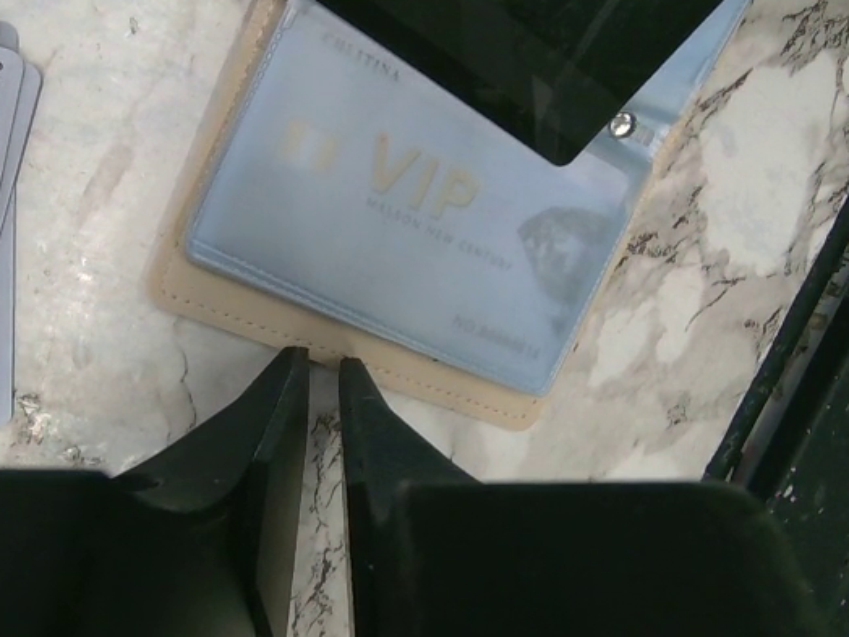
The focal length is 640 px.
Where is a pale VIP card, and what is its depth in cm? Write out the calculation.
Pixel: (368, 201)
Edges: (357, 325), (462, 104)
Apparent size = sqrt((462 - 357)^2 + (325 - 104)^2) = 245 px
Real size: about 5.3 cm
Depth = focal length * real size / apparent size = 640 * 5.3 / 245 = 13.8 cm
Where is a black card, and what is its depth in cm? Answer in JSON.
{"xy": [545, 31], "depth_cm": 12.7}
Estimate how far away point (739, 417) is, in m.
0.187
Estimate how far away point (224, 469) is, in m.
0.081
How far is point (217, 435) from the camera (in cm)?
9.4
